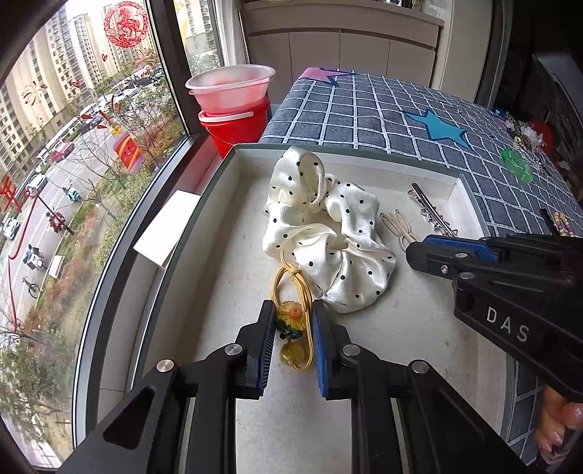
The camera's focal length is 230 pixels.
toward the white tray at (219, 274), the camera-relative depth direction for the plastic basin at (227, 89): closer
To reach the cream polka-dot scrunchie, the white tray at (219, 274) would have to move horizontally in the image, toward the right.
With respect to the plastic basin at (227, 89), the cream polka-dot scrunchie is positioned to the right in the frame.
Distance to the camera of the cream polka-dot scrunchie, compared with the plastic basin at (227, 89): closer.
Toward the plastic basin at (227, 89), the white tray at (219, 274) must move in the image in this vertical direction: up.
